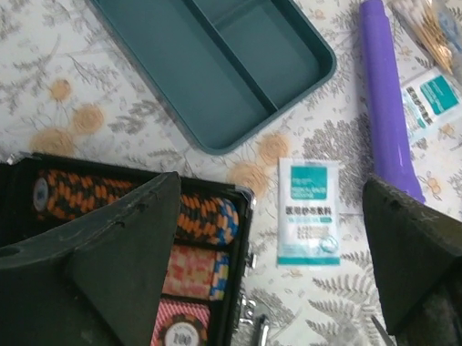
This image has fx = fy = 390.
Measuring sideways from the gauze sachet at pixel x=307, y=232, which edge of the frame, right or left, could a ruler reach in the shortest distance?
right
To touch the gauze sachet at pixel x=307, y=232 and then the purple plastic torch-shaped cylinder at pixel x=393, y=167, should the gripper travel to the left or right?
right
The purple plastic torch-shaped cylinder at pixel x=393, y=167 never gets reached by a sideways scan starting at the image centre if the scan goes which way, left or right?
left
